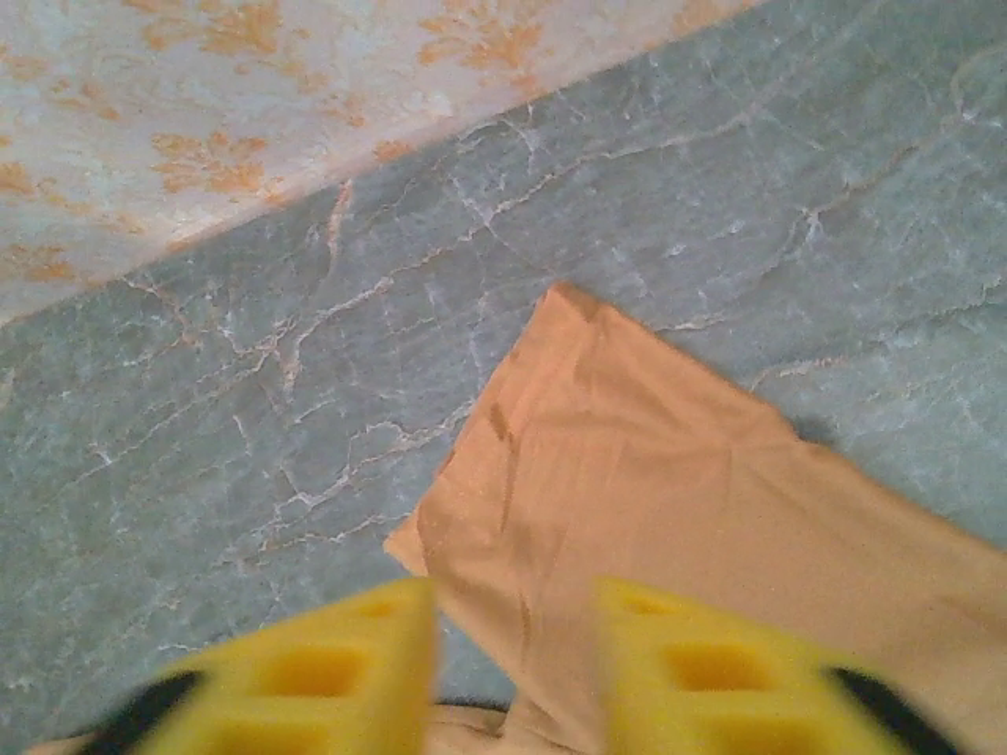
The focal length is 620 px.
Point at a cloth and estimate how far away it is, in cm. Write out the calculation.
Pixel: (606, 456)
Endpoints: (408, 519), (936, 519)
Span in the image = 936 - 408 = 528 px
Physical span ~ 18.3 cm
Distance from the camera = focal length * physical span / span in the image = 620 * 18.3 / 528 = 21.5 cm
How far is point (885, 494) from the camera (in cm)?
19.0
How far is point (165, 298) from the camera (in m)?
0.333
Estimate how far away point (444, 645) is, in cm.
24.3
